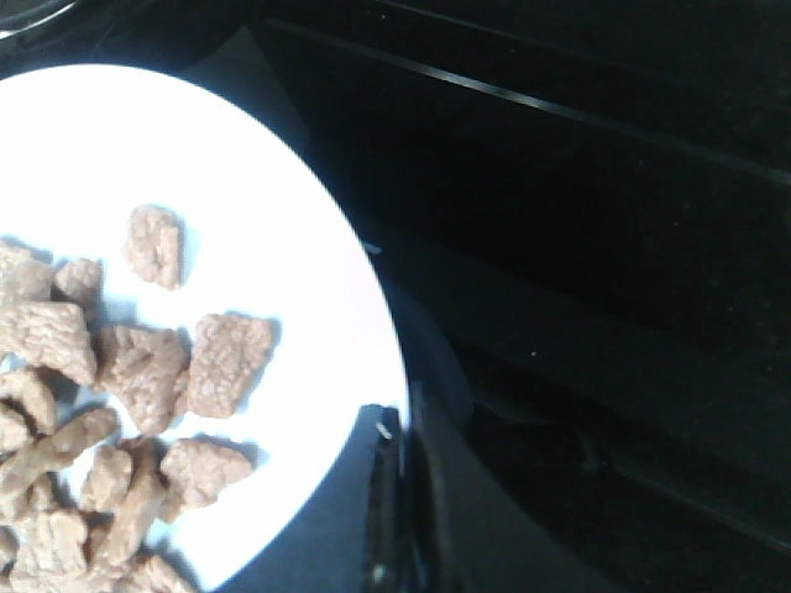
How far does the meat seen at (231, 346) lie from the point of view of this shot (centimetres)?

15.2 centimetres

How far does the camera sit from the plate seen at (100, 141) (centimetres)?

15.6 centimetres

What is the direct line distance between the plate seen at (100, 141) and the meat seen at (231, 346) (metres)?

0.062 metres

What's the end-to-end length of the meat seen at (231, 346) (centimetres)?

2.5 centimetres

